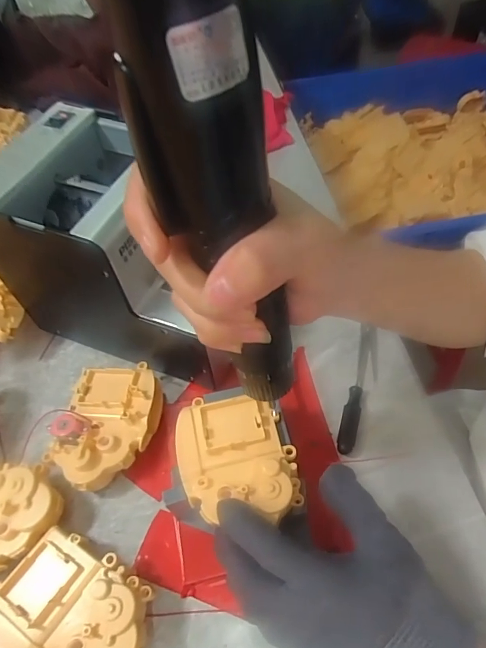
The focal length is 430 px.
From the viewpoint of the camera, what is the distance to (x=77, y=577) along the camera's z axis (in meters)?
0.256

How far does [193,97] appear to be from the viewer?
13.2 centimetres

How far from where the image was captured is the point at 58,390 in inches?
15.05

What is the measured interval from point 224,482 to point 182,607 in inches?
3.71

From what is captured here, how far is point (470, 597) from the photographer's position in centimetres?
24.7

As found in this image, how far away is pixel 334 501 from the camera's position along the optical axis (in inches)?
9.13

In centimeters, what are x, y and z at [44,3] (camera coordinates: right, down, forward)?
(-33.1, -52.2, 86.1)

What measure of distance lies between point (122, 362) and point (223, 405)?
14.0 centimetres

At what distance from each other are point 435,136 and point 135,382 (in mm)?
702

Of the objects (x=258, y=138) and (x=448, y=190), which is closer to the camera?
(x=258, y=138)

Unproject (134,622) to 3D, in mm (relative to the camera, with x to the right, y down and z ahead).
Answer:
(-64, 181, 233)

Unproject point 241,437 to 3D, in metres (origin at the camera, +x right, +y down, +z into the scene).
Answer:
(0.000, 0.080, 0.277)

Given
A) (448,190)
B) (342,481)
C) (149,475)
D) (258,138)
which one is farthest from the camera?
(448,190)

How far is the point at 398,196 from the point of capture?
2.139ft

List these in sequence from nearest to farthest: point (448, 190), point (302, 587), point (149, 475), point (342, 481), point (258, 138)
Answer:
point (258, 138), point (302, 587), point (342, 481), point (149, 475), point (448, 190)

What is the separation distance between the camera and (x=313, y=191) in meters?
0.595

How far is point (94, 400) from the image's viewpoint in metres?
0.341

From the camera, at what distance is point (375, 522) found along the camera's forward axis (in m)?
0.224

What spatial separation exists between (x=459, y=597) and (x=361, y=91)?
80.3 cm

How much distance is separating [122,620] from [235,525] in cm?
8.9

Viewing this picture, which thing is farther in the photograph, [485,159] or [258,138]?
[485,159]

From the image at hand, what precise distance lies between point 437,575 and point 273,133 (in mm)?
530
